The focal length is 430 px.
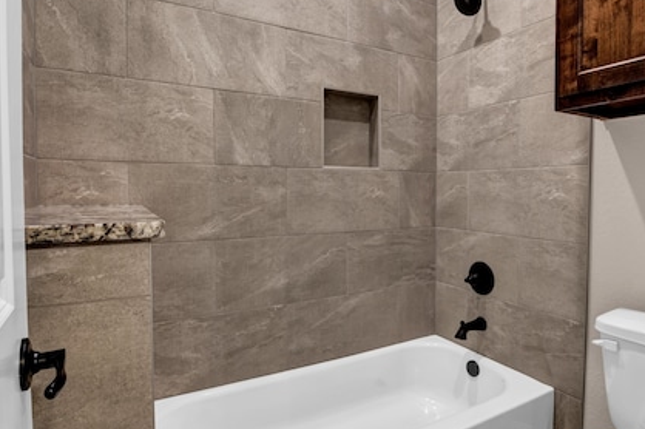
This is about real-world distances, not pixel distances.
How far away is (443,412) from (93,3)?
7.52 feet

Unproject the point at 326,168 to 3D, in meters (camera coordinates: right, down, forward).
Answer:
(0.03, -0.22, 2.02)

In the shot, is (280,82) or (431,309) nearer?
(280,82)

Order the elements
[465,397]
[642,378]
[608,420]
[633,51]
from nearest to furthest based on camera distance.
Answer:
1. [633,51]
2. [642,378]
3. [608,420]
4. [465,397]

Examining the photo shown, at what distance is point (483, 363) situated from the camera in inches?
79.4

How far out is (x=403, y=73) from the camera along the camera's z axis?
216 centimetres

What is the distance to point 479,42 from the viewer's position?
1.98m

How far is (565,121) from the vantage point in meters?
1.62

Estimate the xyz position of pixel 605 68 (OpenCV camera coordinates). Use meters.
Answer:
(0.82, -0.42, 1.12)

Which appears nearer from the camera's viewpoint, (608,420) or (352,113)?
(608,420)

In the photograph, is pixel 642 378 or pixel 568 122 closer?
pixel 642 378

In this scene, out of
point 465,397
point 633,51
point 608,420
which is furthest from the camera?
point 465,397

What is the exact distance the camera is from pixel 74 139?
5.23 feet

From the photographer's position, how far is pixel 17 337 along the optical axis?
617 millimetres

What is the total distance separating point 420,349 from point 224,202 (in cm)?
128

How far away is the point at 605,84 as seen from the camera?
3.69 ft

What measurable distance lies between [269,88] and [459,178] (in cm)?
105

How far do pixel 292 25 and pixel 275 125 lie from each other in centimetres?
46

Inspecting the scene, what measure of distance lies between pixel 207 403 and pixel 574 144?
1.79 m

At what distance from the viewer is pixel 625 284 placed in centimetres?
149

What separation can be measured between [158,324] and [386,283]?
3.50 ft

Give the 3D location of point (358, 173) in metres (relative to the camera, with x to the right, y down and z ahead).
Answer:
(0.19, -0.21, 2.09)

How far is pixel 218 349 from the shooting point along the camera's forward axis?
6.16ft
